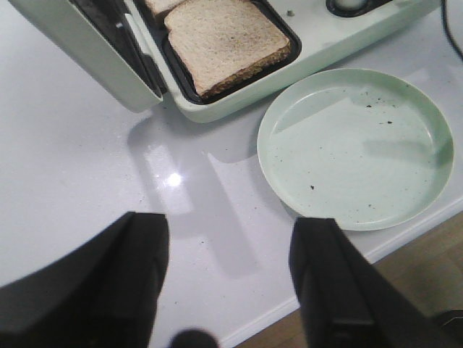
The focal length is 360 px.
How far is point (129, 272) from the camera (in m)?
0.09
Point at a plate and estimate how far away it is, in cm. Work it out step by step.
Position in the image: (356, 145)
Endpoints: (263, 119), (447, 178)
Apparent size = √((447 − 263)² + (178 − 119)²) = 193 px
Real size ≈ 18.6 cm
Depth = focal length × real size ÷ apparent size = 360 × 18.6 ÷ 193 = 34.7 cm
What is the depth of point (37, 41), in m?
0.56
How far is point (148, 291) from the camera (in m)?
0.09
